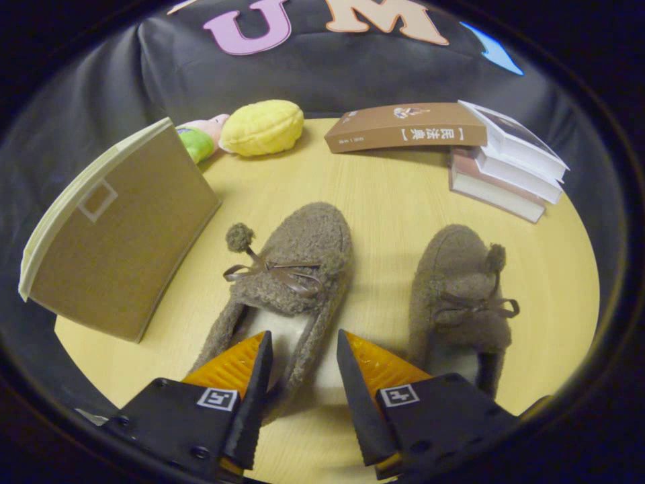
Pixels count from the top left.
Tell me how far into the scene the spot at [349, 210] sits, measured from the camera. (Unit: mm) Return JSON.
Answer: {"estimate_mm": 279}
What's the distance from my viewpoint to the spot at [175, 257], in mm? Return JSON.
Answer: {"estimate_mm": 243}
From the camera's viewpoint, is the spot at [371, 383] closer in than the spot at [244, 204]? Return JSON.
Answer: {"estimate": true}
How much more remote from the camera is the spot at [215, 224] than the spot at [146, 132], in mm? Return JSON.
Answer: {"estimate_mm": 142}
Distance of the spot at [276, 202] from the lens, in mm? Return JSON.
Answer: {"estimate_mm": 307}
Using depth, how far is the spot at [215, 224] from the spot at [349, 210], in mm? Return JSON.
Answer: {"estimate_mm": 192}
